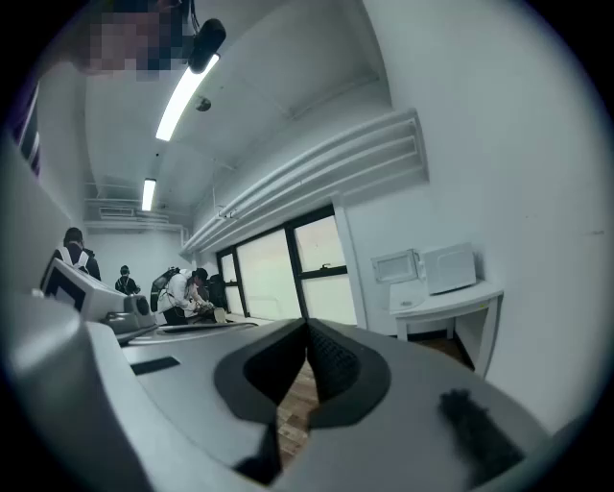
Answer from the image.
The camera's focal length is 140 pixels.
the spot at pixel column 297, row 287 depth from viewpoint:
2.09 m
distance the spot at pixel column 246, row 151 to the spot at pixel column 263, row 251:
1.81 m
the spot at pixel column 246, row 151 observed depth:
2.15 m
